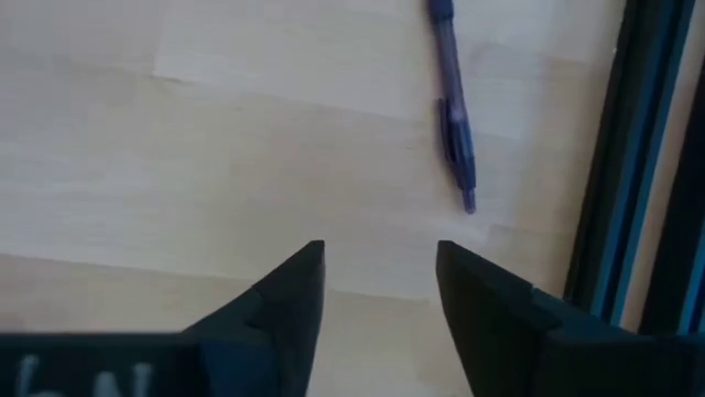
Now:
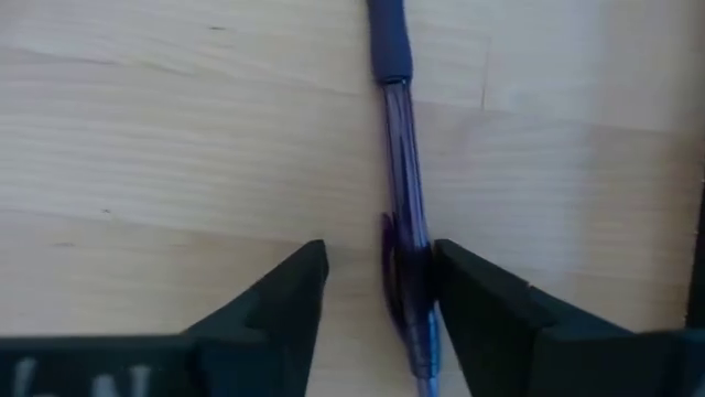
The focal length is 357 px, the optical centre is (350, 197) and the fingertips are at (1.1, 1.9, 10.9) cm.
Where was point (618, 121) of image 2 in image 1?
[561, 55]
